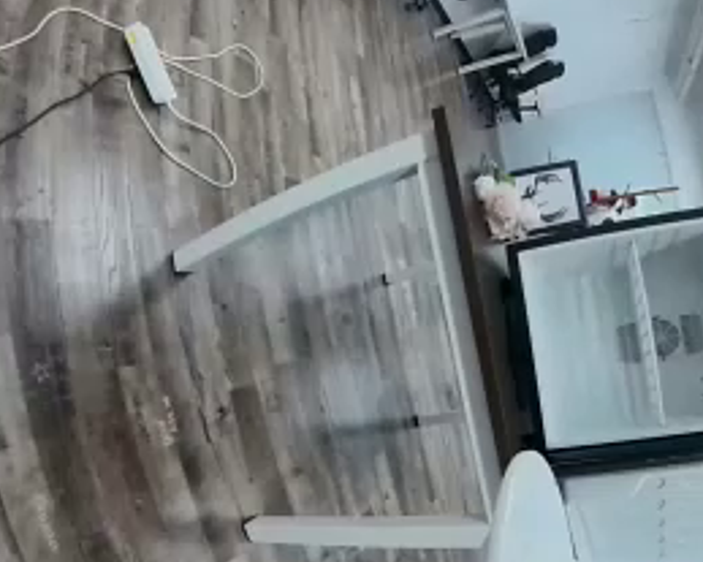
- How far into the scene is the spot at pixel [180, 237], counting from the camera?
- Approx. 1.14 metres.
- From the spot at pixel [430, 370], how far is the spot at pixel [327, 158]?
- Approx. 1.16 metres.
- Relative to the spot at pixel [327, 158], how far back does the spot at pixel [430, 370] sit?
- Approx. 0.31 metres.
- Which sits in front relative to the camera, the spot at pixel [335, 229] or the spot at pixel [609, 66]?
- The spot at pixel [335, 229].
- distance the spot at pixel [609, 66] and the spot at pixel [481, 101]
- Approx. 1.90 metres.
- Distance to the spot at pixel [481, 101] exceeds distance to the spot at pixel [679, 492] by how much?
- Approx. 4.51 metres.
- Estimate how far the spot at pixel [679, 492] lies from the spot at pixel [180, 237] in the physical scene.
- Approx. 1.28 metres.
